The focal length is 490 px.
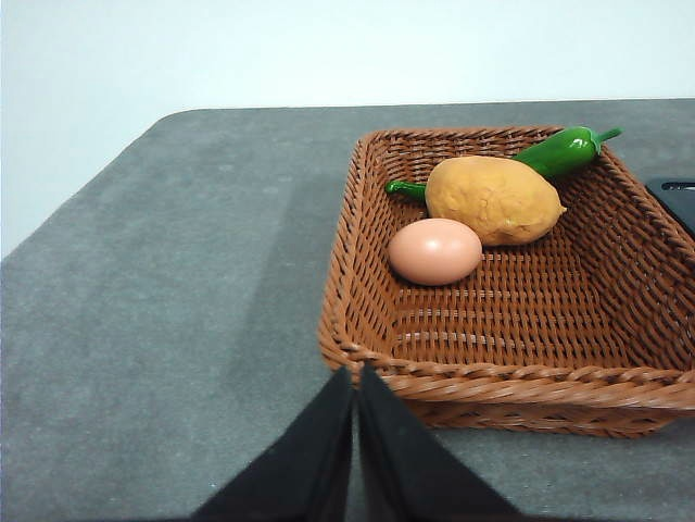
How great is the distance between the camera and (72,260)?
38.1cm

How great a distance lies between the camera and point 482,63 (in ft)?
2.212

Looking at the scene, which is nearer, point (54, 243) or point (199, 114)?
point (54, 243)

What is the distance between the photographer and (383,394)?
104 mm

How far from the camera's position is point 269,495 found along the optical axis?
0.234 ft

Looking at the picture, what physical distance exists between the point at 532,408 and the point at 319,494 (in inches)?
6.47

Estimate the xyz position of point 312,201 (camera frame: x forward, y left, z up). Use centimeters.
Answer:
(45.7, 4.0, 5.6)

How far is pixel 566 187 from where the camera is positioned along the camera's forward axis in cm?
39.4

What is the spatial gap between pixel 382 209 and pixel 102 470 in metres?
0.240

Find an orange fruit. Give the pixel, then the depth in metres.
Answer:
(494,198), 0.325 metres

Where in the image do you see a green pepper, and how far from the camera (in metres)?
[565,150], 0.368 metres

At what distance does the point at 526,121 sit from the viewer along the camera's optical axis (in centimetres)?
63.0

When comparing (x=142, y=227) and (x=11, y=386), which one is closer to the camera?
(x=11, y=386)

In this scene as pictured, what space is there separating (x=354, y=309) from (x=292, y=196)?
0.804 feet

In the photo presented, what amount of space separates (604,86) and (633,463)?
613mm

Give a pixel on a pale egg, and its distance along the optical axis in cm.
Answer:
(434, 250), 30.3 cm

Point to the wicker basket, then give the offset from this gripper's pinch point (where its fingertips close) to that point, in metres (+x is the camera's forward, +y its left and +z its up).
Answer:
[510,315], offset (0.177, -0.093, -0.003)

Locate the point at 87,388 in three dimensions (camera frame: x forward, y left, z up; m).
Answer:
(0.273, 0.148, -0.070)

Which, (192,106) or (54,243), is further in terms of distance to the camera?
(192,106)

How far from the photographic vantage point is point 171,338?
0.305 metres

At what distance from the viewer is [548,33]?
652 mm
